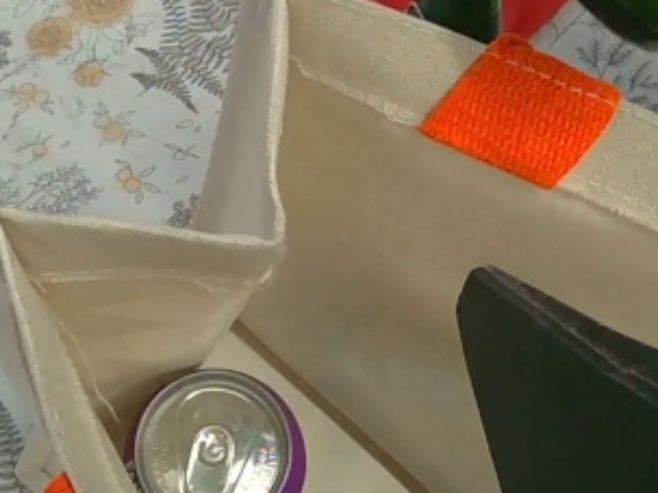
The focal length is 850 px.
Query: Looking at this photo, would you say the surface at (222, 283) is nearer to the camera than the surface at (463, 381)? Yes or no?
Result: Yes
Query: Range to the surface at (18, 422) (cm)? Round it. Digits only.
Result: 40
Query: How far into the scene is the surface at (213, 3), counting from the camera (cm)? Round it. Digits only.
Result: 52
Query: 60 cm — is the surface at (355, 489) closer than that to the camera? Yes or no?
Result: Yes
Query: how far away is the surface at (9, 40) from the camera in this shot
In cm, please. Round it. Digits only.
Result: 49
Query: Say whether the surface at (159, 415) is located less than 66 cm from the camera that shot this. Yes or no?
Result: Yes
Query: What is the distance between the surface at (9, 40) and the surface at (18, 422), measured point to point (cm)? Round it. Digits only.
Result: 24
